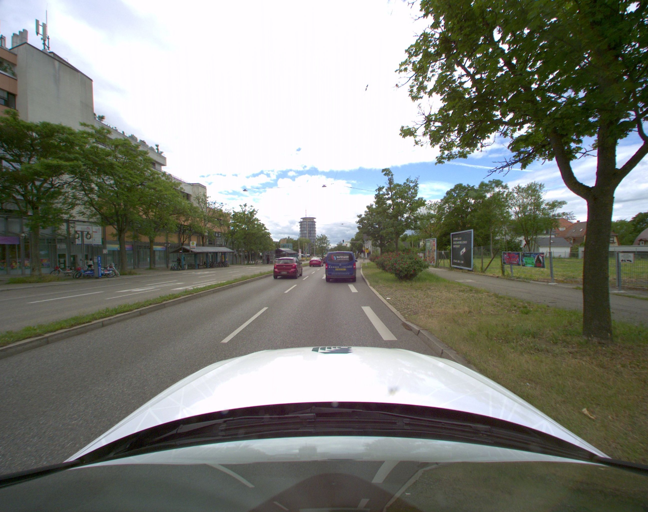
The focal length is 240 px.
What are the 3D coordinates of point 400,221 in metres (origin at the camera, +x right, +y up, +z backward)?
(4.36, 1.95, -14.63)

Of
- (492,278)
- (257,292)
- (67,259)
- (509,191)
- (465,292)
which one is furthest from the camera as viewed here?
(509,191)

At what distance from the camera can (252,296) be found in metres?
9.59

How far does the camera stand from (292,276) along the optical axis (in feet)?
54.5

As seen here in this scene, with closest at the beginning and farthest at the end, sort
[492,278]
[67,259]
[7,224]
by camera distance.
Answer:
[492,278]
[7,224]
[67,259]

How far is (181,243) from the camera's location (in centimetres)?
4027

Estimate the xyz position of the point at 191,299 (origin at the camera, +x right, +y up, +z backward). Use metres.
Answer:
(-4.87, -1.56, -8.62)

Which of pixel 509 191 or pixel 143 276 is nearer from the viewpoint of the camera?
pixel 143 276

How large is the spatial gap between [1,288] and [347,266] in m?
20.5

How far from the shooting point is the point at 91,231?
27.6 metres

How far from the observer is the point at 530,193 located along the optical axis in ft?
140

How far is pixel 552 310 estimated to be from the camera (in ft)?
18.0

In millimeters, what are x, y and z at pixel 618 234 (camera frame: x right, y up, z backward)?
(78315, 5443, -65447)

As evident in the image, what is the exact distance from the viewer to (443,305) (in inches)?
268

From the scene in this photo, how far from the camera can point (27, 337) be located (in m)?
4.14

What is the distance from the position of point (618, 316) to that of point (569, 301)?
102 inches

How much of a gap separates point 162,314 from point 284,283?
7833mm

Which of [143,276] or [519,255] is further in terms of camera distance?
[143,276]

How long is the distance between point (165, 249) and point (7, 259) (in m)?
17.4

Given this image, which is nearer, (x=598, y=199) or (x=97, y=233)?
(x=598, y=199)

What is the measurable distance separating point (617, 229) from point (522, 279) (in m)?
106

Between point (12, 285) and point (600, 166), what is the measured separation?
1095 inches

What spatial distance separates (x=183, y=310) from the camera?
23.3 ft
